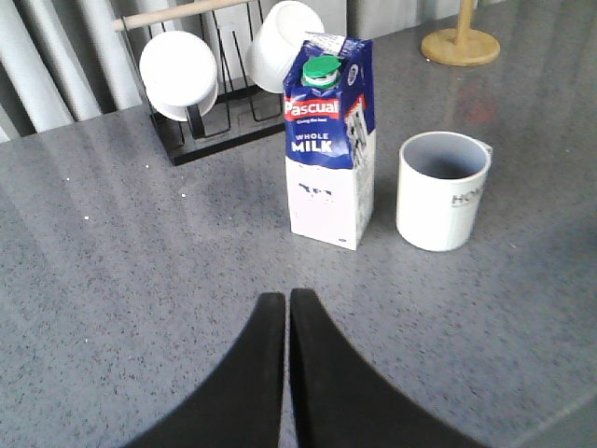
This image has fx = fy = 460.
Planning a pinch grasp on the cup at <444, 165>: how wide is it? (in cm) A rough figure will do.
8 centimeters
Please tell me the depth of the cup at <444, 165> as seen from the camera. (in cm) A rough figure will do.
48 centimeters
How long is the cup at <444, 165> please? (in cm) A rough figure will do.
12 centimeters
